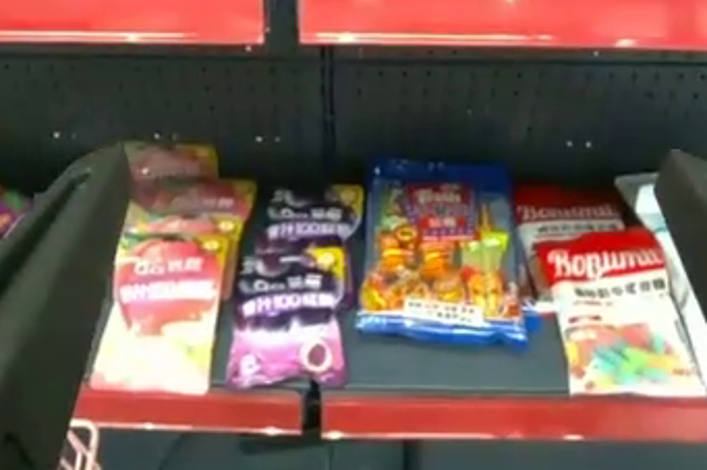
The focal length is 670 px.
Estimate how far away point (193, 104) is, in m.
0.752
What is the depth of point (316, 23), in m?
0.335
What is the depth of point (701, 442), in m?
0.619
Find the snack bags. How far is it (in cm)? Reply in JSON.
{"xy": [305, 284], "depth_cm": 67.9}
